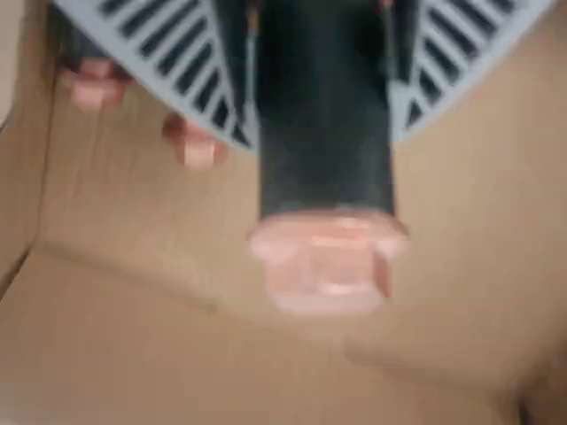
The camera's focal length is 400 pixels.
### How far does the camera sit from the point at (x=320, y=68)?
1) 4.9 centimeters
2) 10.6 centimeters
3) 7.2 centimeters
2

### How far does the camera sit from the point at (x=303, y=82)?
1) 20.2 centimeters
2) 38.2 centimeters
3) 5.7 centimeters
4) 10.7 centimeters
4

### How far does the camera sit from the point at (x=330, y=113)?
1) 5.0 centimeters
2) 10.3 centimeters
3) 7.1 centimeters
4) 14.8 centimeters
2

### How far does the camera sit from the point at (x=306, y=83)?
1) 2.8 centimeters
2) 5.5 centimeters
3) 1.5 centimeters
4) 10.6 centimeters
4

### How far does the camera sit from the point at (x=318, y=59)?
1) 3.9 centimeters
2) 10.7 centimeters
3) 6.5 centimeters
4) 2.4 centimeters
2

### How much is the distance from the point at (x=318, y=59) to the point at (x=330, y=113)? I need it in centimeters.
1.6 centimeters

